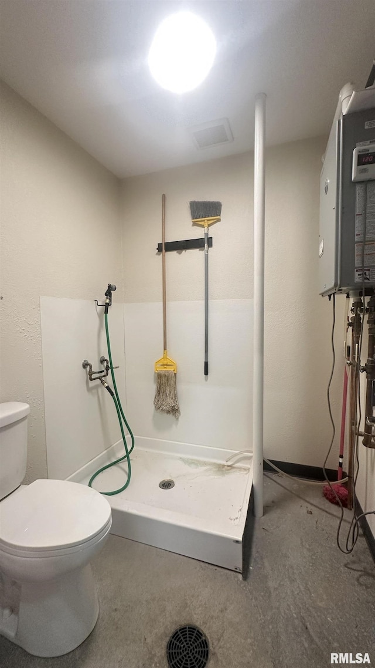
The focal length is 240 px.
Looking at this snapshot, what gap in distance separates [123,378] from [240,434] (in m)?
1.07

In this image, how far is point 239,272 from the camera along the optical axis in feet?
5.74

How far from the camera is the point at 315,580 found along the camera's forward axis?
3.48 feet

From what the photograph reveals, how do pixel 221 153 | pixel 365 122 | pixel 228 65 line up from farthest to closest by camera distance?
pixel 221 153 > pixel 228 65 > pixel 365 122

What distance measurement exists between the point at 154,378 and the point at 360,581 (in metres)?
1.59

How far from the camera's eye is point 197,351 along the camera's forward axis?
74.4 inches

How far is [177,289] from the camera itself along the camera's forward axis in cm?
191

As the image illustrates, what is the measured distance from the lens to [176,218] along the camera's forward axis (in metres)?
1.89

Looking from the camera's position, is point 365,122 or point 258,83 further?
point 258,83

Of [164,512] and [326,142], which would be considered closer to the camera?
[164,512]

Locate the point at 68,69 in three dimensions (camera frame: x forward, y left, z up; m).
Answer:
(1.14, 0.57, 1.25)

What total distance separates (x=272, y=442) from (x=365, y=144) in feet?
5.74

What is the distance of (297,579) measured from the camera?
107 centimetres

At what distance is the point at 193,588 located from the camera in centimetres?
104

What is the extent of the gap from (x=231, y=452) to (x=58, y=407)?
4.14 feet

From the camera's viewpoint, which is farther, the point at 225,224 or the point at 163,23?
the point at 225,224

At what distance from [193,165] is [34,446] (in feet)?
7.09

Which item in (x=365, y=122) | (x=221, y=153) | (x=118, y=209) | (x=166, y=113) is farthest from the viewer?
(x=118, y=209)

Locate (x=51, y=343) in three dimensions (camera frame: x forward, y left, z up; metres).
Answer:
(1.43, 0.81, -0.06)

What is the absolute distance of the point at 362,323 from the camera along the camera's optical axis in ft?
3.65

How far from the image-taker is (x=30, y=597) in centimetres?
85

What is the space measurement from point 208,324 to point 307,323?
695 mm

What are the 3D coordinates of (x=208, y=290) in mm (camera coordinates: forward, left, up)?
(1818, -157, 330)
